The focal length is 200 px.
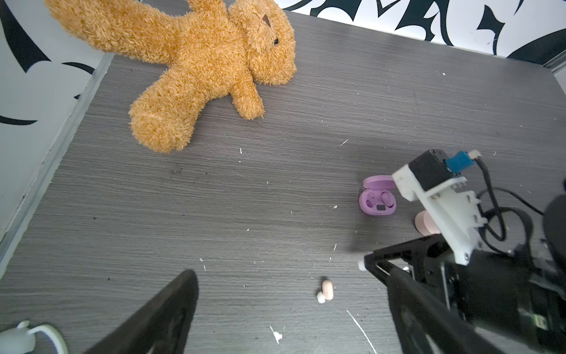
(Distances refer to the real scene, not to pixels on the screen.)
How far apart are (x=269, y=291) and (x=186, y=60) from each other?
0.33m

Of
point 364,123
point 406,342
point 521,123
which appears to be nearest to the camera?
point 406,342

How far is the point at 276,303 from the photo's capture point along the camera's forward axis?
261mm

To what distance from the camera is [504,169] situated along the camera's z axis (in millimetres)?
416

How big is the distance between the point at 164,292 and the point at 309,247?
24.0 cm

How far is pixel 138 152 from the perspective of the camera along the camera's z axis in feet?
1.00

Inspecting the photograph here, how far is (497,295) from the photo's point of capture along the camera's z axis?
14.3 cm

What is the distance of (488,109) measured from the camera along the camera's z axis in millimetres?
482

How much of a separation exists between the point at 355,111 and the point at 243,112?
225 mm

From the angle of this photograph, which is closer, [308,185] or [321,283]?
[321,283]

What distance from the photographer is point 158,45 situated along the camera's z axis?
0.26 m

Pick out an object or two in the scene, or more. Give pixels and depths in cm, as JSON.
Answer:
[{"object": "pale peach earbud", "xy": [327, 289], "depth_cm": 26.5}]

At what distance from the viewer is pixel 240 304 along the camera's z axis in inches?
10.01

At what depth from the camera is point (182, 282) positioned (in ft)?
0.28

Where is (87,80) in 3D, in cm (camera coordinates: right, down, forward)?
(-39.8, -16.2, 38.7)

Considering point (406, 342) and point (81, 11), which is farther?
point (81, 11)

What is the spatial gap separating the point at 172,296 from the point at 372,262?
0.23m

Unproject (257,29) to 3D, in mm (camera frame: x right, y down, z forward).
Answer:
(-50, -198, 300)
